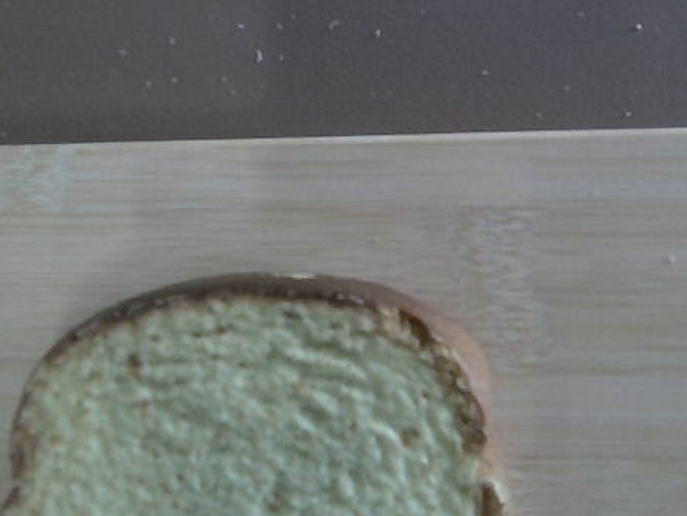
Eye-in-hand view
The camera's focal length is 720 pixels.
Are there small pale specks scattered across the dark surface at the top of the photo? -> Yes, small pale specks are scattered across the dark surface.
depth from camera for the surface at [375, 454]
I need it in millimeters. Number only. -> 148
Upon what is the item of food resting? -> A light wooden board
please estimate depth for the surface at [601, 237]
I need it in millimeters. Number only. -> 159
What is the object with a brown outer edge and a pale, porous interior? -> A slice of bread
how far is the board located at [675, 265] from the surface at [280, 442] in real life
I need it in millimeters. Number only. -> 95
